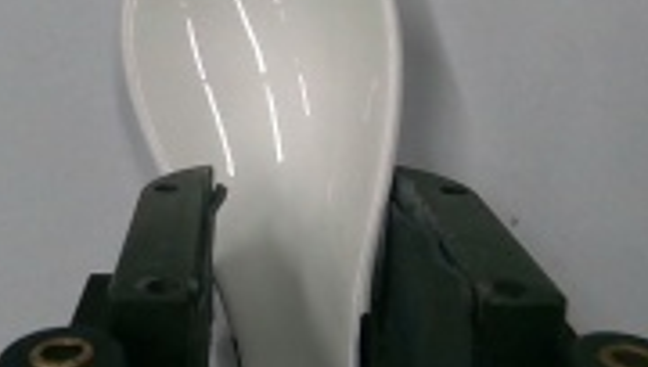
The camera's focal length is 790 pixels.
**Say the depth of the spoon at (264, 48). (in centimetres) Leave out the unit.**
10.6

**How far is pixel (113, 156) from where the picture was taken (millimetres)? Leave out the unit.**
122

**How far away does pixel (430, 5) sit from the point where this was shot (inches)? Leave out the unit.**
5.1

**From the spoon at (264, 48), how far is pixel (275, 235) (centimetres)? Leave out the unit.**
2.7

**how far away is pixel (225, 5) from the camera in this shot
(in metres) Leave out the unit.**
0.111

